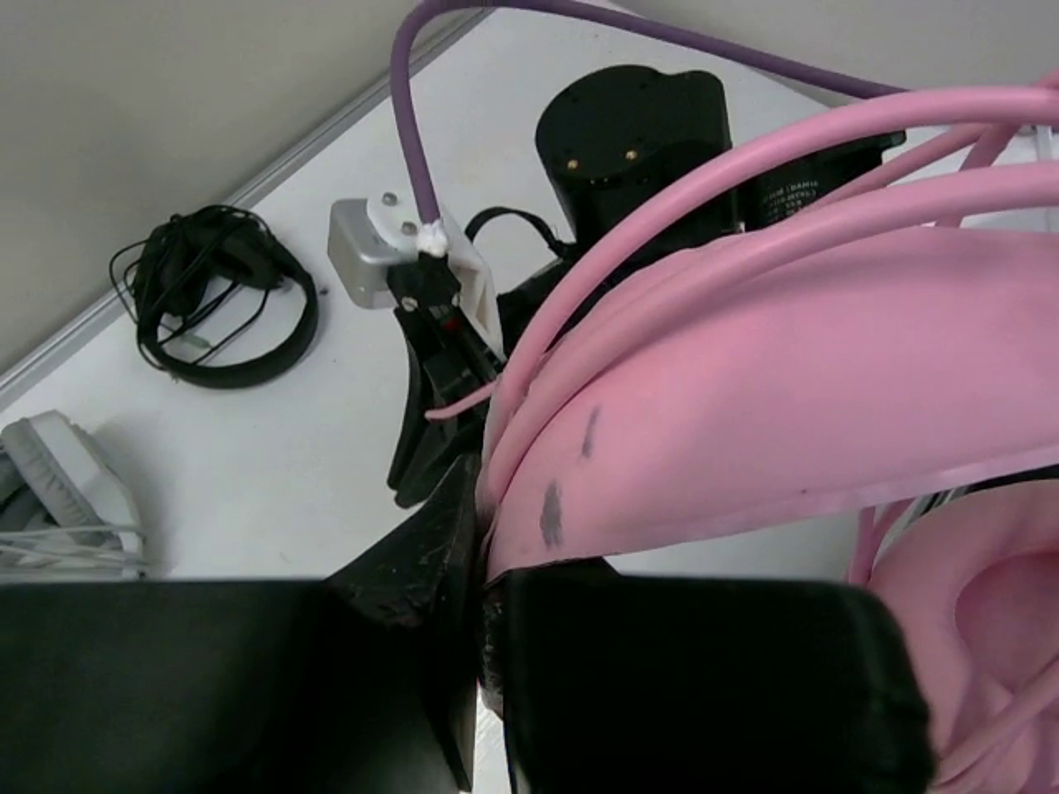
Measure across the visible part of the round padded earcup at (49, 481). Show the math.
Physical size ~ 9.1 cm
Opposite edges: (10, 426), (80, 524)
Size in pixels = sqrt((80 - 10)**2 + (524 - 426)**2) = 120 px
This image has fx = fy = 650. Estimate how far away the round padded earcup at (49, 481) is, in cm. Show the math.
Depth = focal length * physical size / size in pixels = 650 * 9.1 / 120 = 49.3 cm
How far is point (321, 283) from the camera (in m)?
0.652
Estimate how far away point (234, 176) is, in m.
0.713
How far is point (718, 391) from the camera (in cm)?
8.6
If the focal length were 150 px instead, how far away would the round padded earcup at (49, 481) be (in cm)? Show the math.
Depth = focal length * physical size / size in pixels = 150 * 9.1 / 120 = 11.4 cm
